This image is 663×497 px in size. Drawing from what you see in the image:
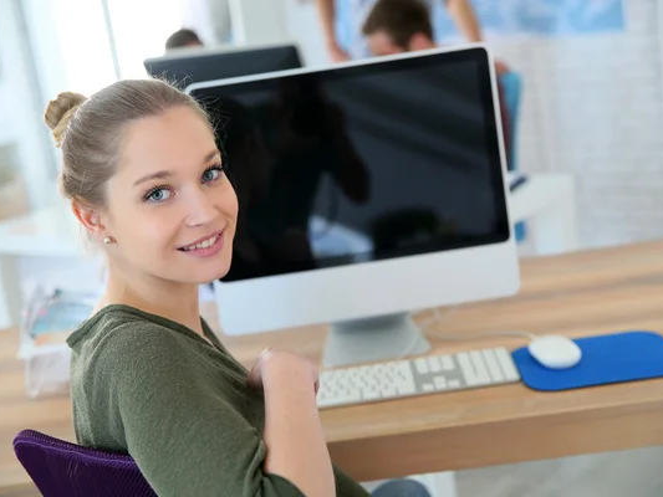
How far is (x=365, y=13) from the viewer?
3.84 m

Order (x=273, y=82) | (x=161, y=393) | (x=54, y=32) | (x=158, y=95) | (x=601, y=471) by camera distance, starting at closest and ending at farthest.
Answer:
(x=161, y=393)
(x=158, y=95)
(x=273, y=82)
(x=601, y=471)
(x=54, y=32)

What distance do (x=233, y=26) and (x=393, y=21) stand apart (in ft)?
4.31

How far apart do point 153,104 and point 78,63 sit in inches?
162

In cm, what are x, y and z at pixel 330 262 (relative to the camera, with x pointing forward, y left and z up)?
(146, 0, -2)

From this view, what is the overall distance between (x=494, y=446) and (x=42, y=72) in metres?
4.35

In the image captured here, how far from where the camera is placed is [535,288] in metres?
1.69

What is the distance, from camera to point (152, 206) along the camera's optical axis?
3.24 feet

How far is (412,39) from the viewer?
3.04 metres

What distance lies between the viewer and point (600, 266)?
5.76 feet

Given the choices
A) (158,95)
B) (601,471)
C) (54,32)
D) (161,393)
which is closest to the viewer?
(161,393)

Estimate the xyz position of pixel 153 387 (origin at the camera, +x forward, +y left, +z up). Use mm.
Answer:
(847, 171, -133)

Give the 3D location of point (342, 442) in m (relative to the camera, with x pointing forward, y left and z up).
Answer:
(1.24, -0.02, -0.27)

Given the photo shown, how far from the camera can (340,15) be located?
3914 mm

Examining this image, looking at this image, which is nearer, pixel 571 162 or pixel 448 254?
pixel 448 254

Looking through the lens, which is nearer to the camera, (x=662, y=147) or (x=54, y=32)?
(x=662, y=147)

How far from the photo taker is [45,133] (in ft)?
16.6

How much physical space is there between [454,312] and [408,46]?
1604 mm

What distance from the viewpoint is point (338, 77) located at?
1.41 meters

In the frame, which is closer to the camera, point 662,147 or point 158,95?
point 158,95

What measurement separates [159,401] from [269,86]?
0.70 m

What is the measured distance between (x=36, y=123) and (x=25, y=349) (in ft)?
12.3

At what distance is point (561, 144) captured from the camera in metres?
3.74
